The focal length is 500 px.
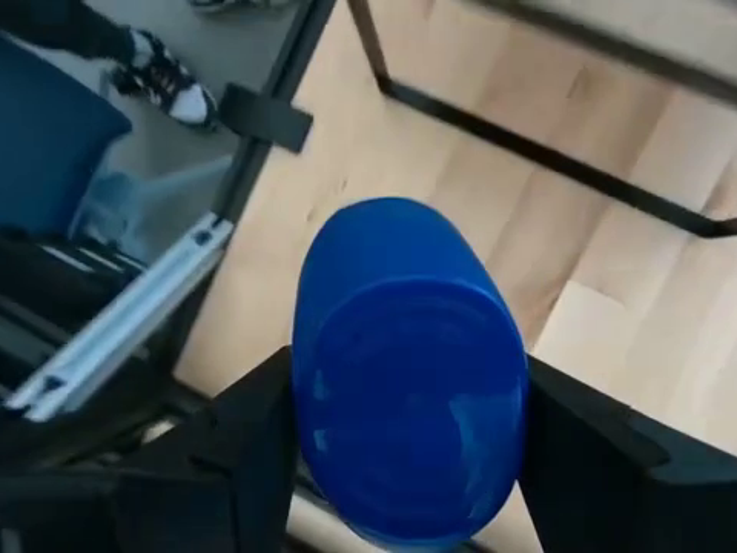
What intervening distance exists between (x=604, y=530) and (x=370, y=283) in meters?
0.047

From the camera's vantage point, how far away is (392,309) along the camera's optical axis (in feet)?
0.254

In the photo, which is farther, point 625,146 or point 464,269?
point 625,146

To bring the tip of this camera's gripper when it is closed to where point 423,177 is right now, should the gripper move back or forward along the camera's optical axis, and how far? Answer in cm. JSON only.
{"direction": "forward", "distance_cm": 18.9}

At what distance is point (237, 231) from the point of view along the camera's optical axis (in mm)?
318

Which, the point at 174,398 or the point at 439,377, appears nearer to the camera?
the point at 439,377

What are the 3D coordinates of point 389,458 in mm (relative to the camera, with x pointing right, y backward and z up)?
(3, -81, -29)

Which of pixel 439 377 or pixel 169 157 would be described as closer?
pixel 439 377

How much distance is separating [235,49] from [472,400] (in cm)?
118.2

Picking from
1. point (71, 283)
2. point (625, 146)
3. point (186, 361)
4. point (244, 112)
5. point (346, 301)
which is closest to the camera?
point (346, 301)

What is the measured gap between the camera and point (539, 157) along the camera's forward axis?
0.287 metres

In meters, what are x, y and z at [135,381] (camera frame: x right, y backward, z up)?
(-0.139, -0.294, -0.063)

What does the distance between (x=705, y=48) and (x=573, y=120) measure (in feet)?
0.509

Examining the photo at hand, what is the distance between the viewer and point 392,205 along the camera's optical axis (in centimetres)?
10.9

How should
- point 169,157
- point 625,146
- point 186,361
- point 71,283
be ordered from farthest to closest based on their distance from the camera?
point 169,157 > point 71,283 > point 186,361 > point 625,146

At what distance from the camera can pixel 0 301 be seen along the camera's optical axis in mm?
324

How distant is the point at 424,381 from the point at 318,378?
17 millimetres

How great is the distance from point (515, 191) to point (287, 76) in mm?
156

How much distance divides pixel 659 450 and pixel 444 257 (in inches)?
1.63

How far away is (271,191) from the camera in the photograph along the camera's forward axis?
0.314 metres

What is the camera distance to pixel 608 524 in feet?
0.219

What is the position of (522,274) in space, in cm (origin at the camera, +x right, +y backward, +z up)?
(8.9, -29.0, 0.1)

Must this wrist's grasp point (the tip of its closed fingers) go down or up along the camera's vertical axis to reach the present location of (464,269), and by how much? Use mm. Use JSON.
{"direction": "up", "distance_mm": 20}

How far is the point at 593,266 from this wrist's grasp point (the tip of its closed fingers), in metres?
0.213

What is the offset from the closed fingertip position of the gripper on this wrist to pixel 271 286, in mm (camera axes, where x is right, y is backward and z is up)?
(-70, -206, 13)

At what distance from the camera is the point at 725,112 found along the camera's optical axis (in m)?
0.271

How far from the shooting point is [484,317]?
3.09 inches
